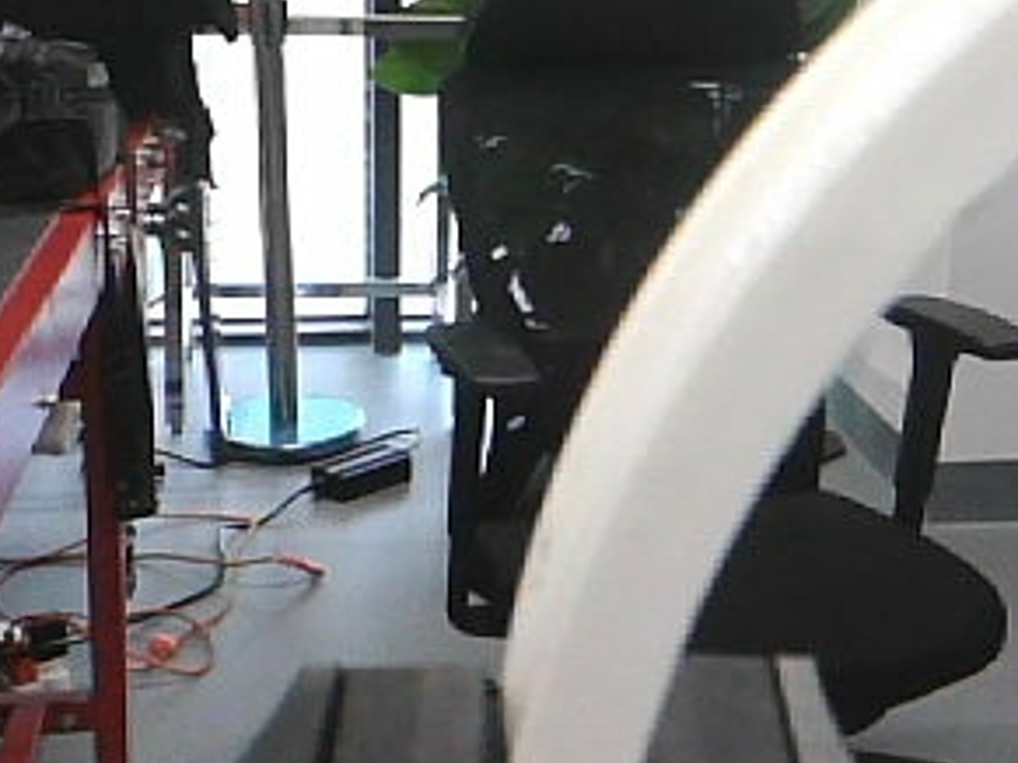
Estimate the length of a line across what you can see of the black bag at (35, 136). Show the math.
Actual size ≈ 17.8 cm
Endpoints: (16, 202), (63, 44)
Size in pixels = √((63 − 16)² + (202 − 44)²) = 165 px
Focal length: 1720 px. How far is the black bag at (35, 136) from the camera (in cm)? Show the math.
Distance = focal length × actual size ÷ size in pixels = 1720 × 17.8 ÷ 165 = 185.6 cm
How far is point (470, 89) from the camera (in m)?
1.953
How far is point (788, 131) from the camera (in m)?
0.082
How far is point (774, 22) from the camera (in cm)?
204.4
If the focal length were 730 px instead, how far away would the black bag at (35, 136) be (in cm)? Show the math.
Distance = focal length × actual size ÷ size in pixels = 730 × 17.8 ÷ 165 = 78.8 cm
